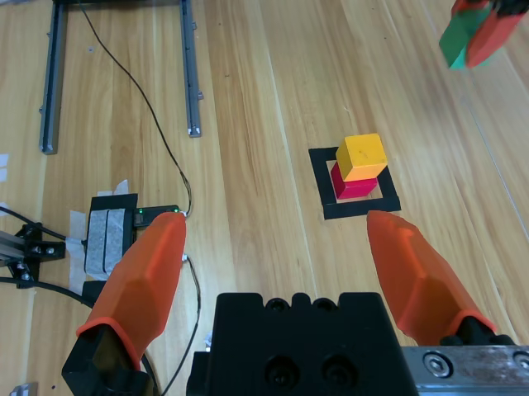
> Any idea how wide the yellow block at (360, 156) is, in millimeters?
I'd say 52 mm.
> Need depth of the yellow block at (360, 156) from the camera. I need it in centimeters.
Approximately 35.0 cm.
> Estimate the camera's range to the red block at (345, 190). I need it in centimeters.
That's 39.0 cm.
